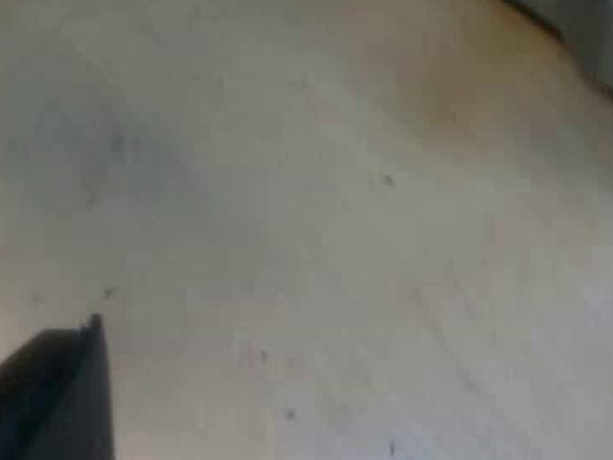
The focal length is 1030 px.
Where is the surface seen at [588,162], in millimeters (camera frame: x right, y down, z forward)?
(101, -24, 361)

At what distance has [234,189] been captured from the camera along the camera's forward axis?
0.38 m

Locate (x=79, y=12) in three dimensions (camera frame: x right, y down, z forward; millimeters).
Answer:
(-91, -88, 421)

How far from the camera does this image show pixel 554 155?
364 millimetres

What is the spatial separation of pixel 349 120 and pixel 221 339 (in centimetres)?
9.3

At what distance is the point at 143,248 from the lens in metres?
0.38

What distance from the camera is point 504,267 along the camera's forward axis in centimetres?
35.4

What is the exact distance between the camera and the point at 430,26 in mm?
391

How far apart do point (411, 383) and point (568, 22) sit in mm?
135

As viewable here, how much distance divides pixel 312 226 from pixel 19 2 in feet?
0.52

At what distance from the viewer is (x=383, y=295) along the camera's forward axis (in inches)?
14.10

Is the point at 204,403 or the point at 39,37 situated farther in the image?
the point at 39,37

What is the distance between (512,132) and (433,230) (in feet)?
0.15

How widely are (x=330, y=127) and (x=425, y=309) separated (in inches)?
3.12

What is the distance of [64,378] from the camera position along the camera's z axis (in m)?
0.10

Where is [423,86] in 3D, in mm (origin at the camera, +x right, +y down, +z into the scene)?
(44, -54, 383)

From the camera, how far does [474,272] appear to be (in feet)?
1.17

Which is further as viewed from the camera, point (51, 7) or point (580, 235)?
point (51, 7)

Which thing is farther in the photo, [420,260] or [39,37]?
[39,37]

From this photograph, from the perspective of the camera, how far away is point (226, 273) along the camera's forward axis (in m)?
0.37

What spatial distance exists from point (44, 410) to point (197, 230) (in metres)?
0.29
